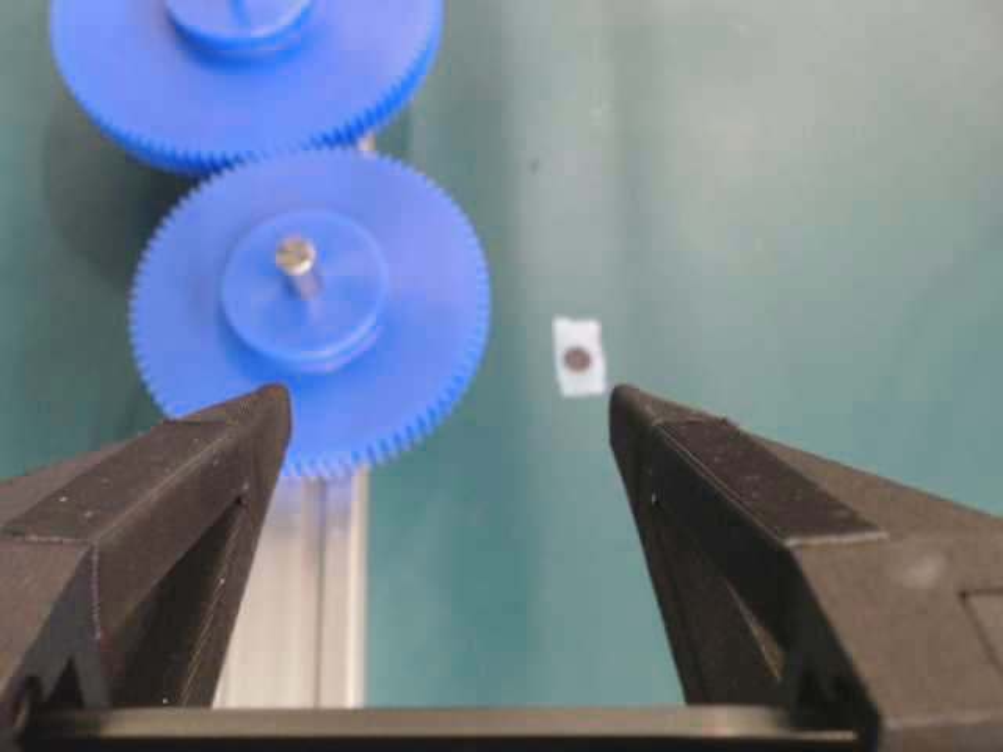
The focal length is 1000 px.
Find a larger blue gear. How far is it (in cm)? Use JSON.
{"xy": [243, 71], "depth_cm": 38.0}
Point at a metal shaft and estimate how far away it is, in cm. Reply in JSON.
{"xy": [295, 256], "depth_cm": 31.6}
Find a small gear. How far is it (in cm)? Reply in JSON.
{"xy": [311, 307], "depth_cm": 32.9}
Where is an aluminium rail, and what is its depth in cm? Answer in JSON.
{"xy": [306, 613], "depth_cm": 34.5}
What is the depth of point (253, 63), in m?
0.38
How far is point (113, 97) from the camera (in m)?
0.38
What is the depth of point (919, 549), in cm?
9.3
